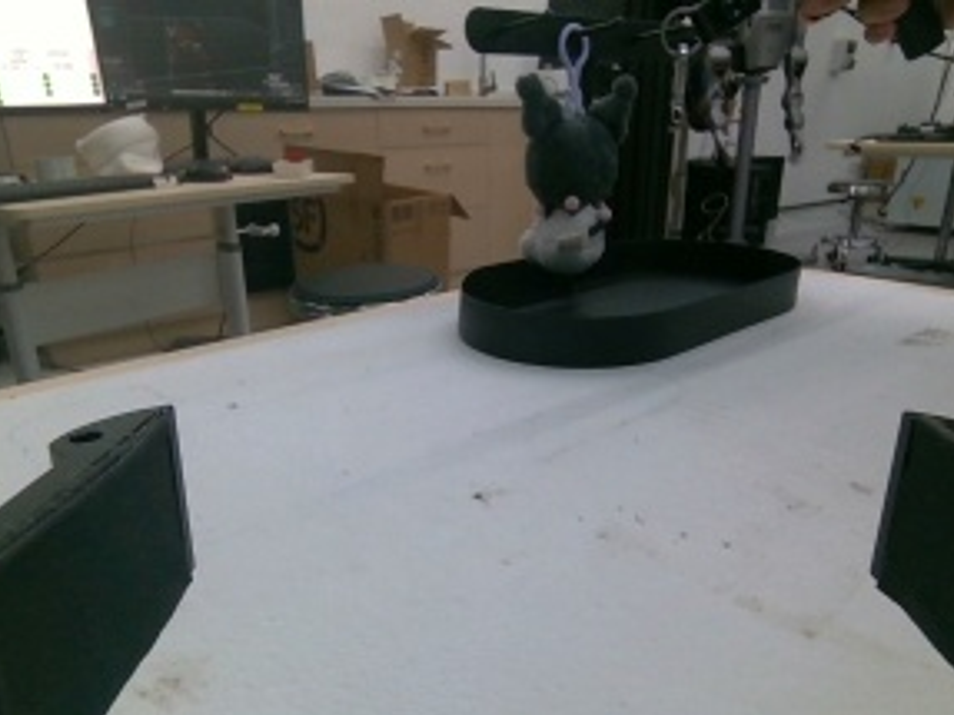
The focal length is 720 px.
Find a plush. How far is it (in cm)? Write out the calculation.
Position in the image: (573, 134)
Edge pixels: (572, 271), (577, 108)
Size in the image = sqrt((577 - 572)**2 + (271 - 108)**2) = 163 px
Real size ~ 10.6 cm
Depth = focal length * real size / size in the image = 720 * 10.6 / 163 = 46.8 cm
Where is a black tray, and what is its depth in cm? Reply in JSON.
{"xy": [636, 320], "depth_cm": 40.0}
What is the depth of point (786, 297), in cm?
50.3
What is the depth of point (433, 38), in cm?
302.4
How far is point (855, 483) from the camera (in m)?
0.279
